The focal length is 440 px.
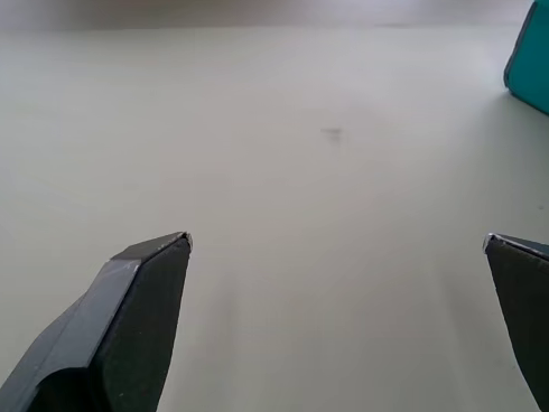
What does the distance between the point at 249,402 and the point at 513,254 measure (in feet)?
0.24

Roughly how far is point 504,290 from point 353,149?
0.11 metres

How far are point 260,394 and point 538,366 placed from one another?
2.59 inches

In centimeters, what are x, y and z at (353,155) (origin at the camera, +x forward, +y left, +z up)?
(18.6, -3.3, 2.1)

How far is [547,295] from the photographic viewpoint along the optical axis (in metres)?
0.08

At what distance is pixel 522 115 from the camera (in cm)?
22.0

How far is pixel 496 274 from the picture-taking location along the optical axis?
0.10m

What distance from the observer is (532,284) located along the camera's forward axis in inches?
3.17

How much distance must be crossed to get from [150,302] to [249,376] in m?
0.05

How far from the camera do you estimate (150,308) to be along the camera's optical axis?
0.08 meters

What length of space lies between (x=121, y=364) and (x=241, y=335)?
6.1cm

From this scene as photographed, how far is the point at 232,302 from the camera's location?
0.427 ft

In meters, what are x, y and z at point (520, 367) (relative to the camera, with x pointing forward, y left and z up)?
(0.083, -0.049, -0.033)

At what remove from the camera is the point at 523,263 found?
0.277 ft

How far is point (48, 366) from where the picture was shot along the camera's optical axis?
2.34 inches

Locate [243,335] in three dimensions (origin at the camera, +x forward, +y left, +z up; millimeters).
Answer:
(123, 9, -37)

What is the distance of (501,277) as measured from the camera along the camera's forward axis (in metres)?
0.09
